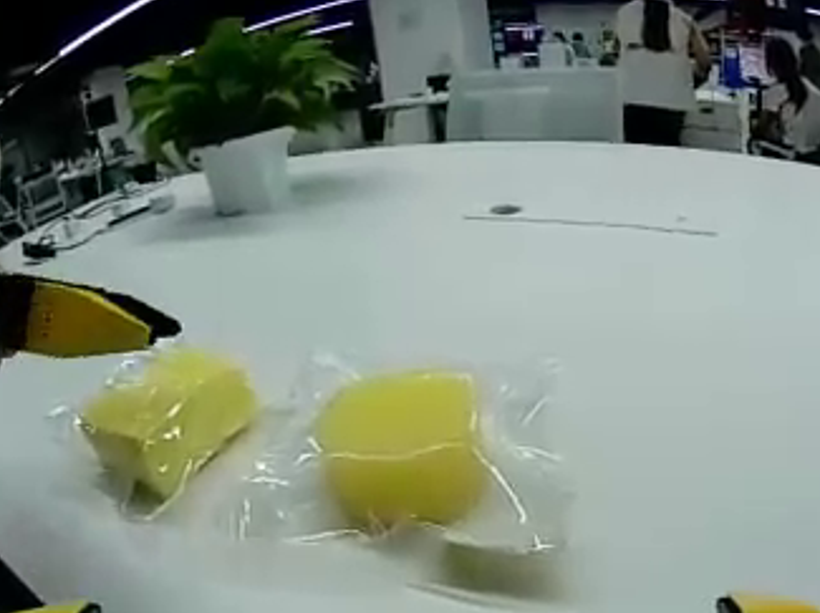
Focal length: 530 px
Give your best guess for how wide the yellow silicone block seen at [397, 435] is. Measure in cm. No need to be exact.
Probably around 7cm.
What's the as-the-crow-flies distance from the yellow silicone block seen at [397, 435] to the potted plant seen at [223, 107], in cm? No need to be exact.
About 69cm apart.
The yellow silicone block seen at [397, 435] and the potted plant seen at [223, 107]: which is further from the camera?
The potted plant.
